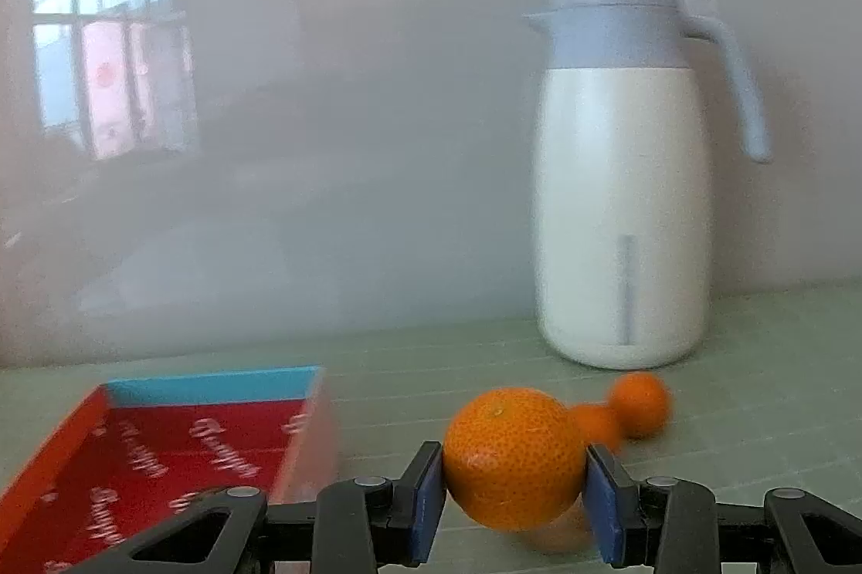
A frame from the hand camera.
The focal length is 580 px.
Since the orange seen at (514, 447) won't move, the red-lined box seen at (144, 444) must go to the right in the image to meet it.
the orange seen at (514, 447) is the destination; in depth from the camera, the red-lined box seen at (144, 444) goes closer
